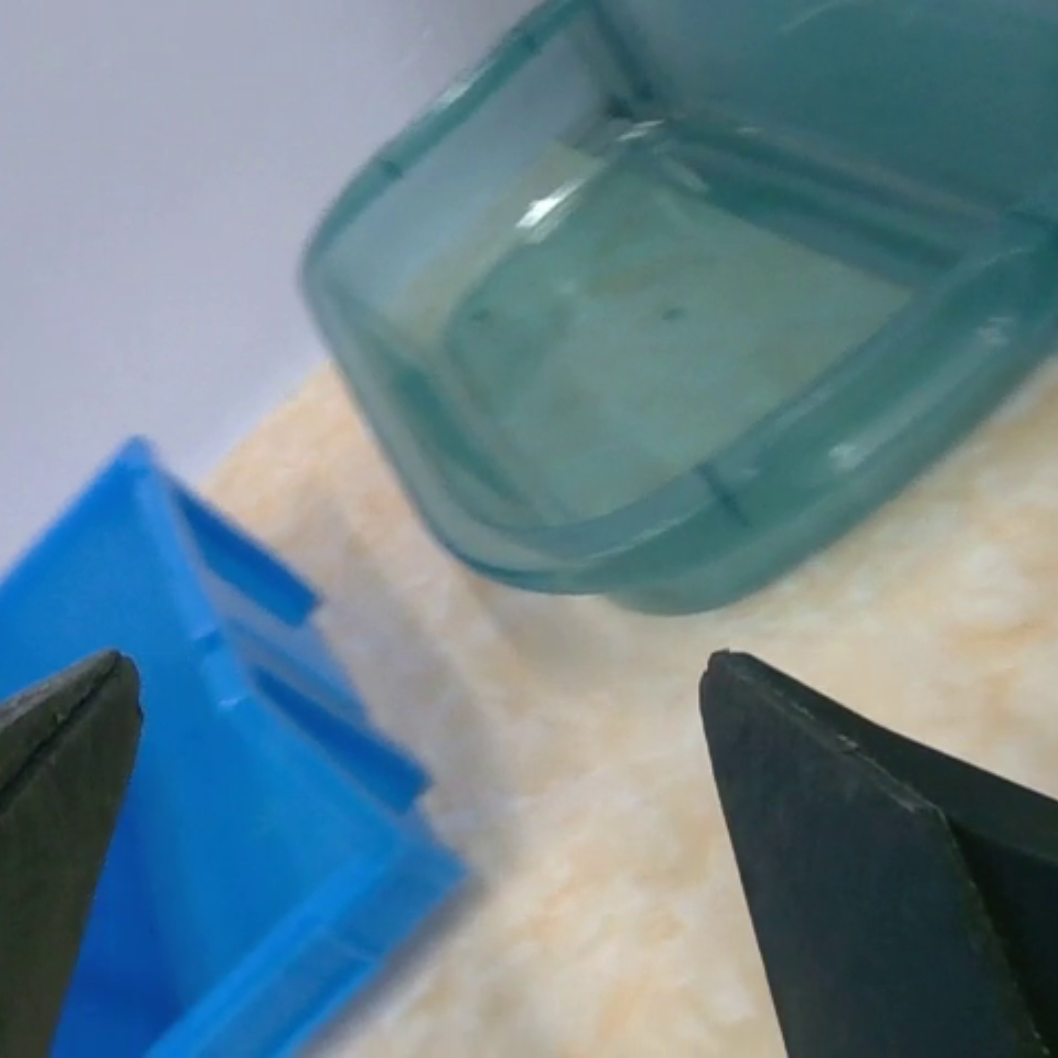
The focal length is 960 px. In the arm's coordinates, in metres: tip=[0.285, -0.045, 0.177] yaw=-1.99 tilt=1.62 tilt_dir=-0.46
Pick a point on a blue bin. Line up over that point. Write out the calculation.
Blue bin: at (276, 876)
Going straight down, the gripper lands at: (819, 975)
Gap right in the picture: about -0.198 m
Gap up in the picture: about 0.077 m
Picture right, in the arm's axes = (cos(yaw), sin(yaw)) = (cos(-1.99), sin(-1.99)) = (-0.407, -0.913)
Picture up, in the arm's axes = (-sin(yaw), cos(yaw)) = (0.913, -0.407)
Move = gap right * picture right + gap up * picture up = -0.198 * (-0.407, -0.913) + 0.077 * (0.913, -0.407) = (0.151, 0.149) m
Target = tip + move = (0.285, -0.045) + (0.151, 0.149) = (0.436, 0.104) m
Distance to move = sqrt(0.151^2 + 0.149^2) = 0.212 m
Lined up to begin with (within 0.02 m)? 0.212 >= 0.02, so no
